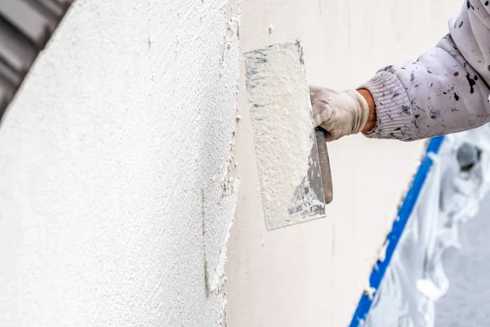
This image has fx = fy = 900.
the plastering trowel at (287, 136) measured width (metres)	0.1
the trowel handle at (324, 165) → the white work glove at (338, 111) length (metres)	0.2
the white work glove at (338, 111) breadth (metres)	0.1
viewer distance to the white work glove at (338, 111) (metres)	1.5
